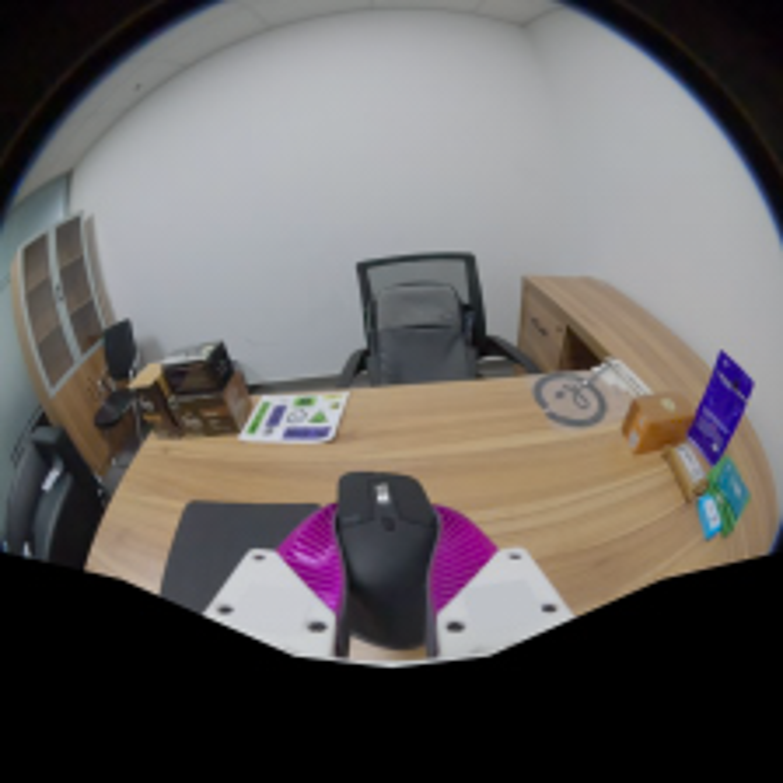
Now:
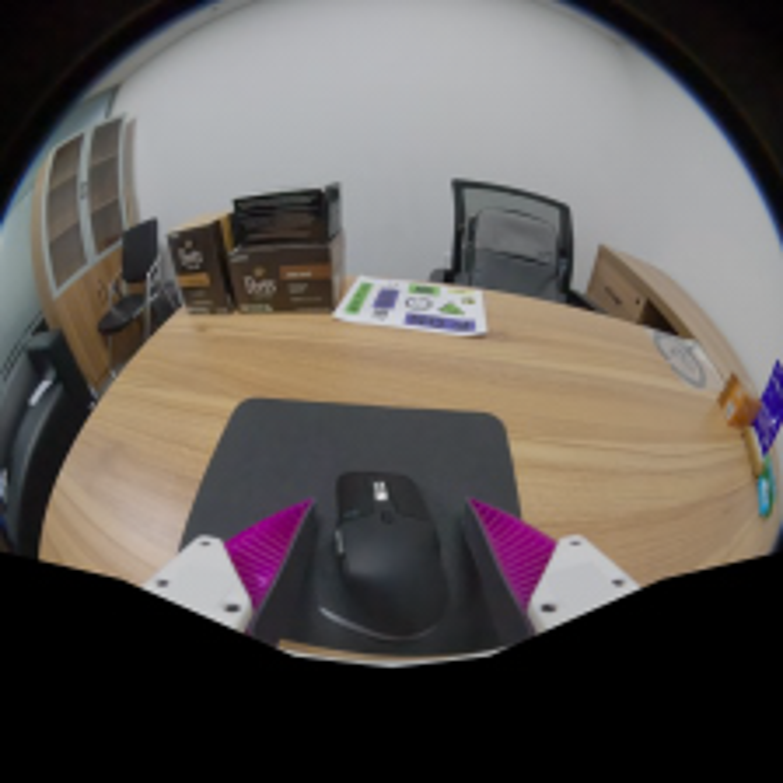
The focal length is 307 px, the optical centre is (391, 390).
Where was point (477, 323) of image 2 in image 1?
[331, 429]
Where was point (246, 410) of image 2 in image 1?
[189, 509]
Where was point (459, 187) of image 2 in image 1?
[363, 268]
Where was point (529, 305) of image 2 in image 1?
[389, 396]
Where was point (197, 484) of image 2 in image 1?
[168, 550]
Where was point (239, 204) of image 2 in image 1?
[165, 368]
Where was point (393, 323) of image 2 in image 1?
[275, 439]
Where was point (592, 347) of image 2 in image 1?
[437, 426]
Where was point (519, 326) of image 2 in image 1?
[369, 422]
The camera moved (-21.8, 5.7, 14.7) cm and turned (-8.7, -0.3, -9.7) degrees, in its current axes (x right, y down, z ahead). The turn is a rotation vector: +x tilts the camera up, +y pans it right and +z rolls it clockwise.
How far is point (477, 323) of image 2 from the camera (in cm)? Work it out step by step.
In image 1: (331, 429)
Lens distortion: small
Corrected for the turn = (331, 429) rotated by (8.7, 0.3, 9.7) degrees = (331, 372)
Shift in x = 331 - 477 = -146 px
Pixels from centre = 331 - 391 = -60 px
Depth = (focal length * move right - pixels from centre * move ahead) / shift = (307 * (-21.8) - (-60) * 14.7) / (-146) = (-6692.6 - (-882)) / (-146) = -5810.6 / (-146) = 39.8 cm
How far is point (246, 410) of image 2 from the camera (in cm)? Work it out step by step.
In image 1: (189, 509)
Lens distortion: too large to triangulate
Depth: about 27.1 cm
